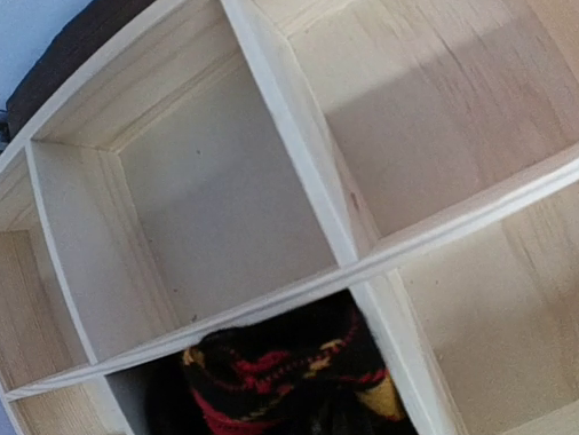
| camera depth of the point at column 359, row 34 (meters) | 0.119 |
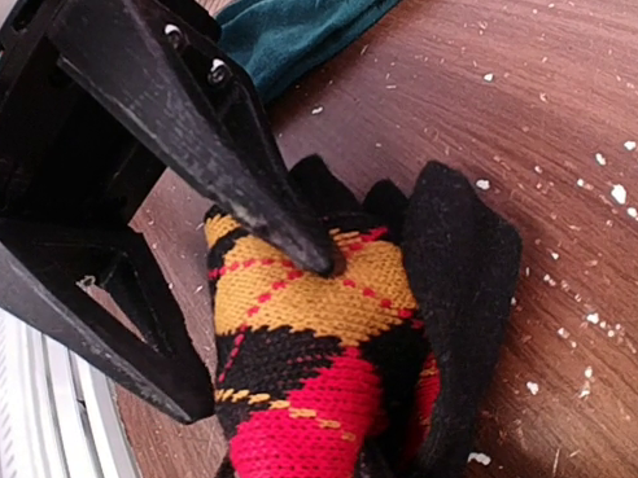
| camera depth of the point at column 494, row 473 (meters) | 0.090 |
